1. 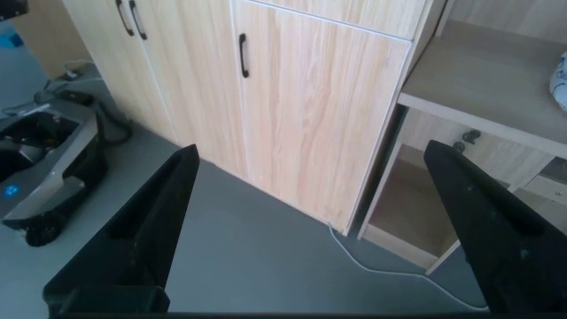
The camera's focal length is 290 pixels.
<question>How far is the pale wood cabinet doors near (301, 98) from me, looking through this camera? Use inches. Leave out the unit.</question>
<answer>30.4</answer>
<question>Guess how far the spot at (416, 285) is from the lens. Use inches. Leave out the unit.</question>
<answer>40.2</answer>
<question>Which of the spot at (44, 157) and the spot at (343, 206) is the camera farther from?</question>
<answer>spot at (44, 157)</answer>
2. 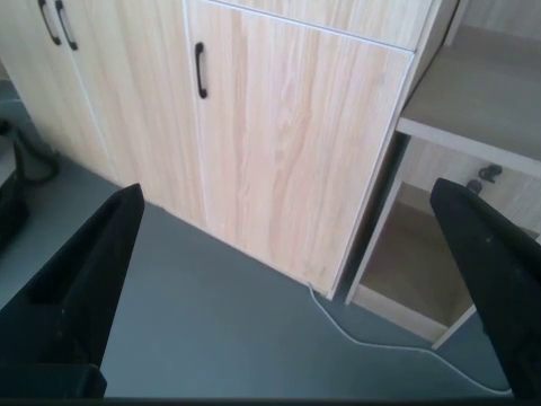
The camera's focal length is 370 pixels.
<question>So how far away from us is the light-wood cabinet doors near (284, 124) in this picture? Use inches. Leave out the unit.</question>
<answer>30.2</answer>
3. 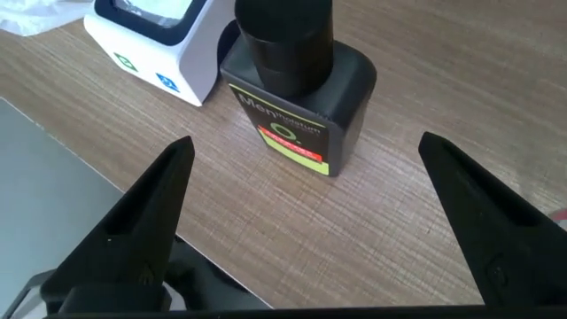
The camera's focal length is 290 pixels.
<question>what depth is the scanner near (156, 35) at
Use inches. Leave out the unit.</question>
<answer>7.3</answer>
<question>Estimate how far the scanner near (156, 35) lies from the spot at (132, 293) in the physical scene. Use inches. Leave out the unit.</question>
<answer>6.8</answer>
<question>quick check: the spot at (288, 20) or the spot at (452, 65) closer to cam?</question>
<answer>spot at (288, 20)</answer>
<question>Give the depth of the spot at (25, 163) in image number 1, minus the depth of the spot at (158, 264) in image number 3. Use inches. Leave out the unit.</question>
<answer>41.2</answer>
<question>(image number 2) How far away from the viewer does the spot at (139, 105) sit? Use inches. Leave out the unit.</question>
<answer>37.6</answer>
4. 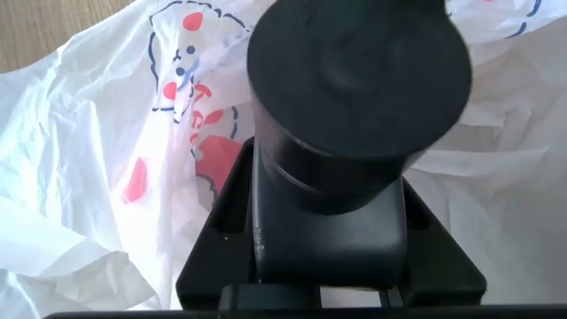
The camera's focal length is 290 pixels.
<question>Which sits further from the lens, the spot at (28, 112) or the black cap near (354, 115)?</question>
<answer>spot at (28, 112)</answer>
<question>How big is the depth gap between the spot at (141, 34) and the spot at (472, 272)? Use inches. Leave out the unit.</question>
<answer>2.4</answer>
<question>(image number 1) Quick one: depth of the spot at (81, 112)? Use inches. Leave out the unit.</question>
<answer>47.6</answer>
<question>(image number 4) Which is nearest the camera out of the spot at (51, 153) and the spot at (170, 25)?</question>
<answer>spot at (51, 153)</answer>
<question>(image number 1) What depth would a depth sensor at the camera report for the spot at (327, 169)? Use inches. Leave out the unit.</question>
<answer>35.5</answer>
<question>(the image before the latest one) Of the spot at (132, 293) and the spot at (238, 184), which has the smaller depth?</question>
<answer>spot at (132, 293)</answer>
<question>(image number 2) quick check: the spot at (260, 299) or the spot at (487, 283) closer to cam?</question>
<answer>spot at (487, 283)</answer>
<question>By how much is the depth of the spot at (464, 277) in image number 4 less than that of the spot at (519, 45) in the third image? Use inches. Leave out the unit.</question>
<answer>4.8</answer>
